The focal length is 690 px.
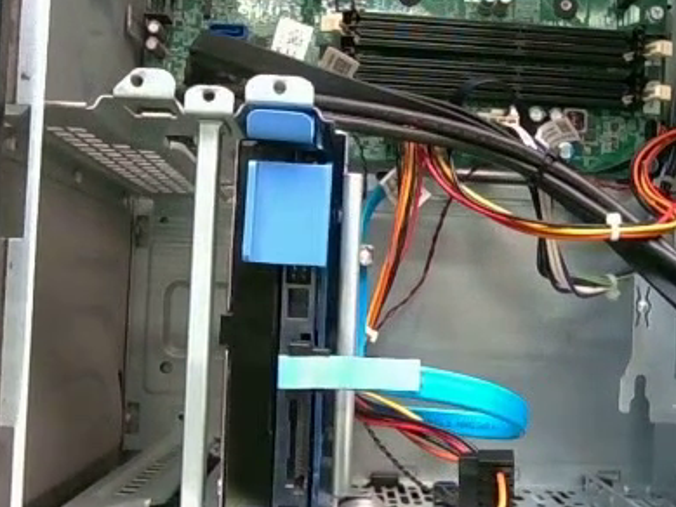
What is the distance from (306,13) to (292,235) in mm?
185

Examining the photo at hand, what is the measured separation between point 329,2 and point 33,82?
0.618 feet

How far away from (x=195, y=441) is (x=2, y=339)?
0.052m

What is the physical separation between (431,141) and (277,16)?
116 mm

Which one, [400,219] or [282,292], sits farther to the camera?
[400,219]

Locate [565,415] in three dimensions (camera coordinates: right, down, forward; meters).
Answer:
(0.112, 0.080, 0.327)

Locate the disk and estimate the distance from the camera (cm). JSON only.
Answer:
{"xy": [252, 308], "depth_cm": 18.0}

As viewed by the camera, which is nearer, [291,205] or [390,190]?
[291,205]

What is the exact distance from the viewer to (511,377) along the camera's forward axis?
329mm

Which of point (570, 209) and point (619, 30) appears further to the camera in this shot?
point (619, 30)

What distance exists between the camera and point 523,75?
0.320 m

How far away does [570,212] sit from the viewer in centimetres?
27.4

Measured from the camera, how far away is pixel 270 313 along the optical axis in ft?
0.589

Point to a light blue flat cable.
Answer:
(416, 384)

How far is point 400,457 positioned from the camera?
1.046 feet

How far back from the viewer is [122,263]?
315mm

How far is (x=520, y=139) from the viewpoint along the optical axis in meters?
0.282

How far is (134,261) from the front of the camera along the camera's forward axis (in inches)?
13.01

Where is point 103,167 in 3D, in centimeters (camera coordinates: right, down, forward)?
(-8.6, -3.1, 26.2)
